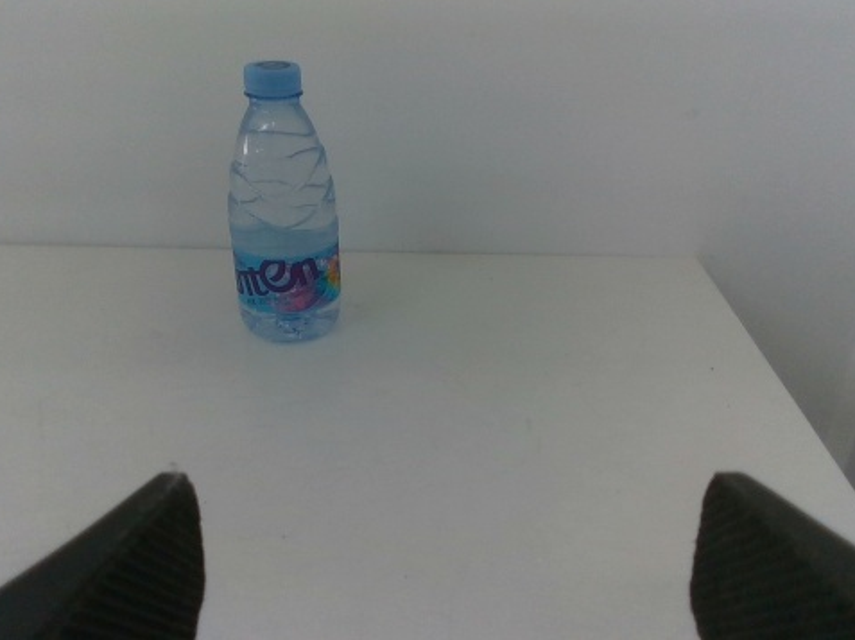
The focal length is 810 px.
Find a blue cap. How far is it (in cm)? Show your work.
Position in the image: (269, 76)
Edges: (244, 79), (300, 79)
Size in pixels = 300 - 244 = 56 px
Real size ≈ 3.1 cm
Distance from the camera = focal length * real size / size in pixels = 810 * 3.1 / 56 = 44.8 cm
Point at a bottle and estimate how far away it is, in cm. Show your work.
Position in the image: (282, 198)
Edges: (265, 61), (296, 339)
Size in pixels = sqrt((296 - 265)^2 + (339 - 61)^2) = 280 px
Real size ≈ 16.9 cm
Distance from the camera = focal length * real size / size in pixels = 810 * 16.9 / 280 = 48.9 cm
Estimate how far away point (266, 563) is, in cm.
34.8
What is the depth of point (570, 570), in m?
0.35
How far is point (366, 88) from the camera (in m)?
0.59
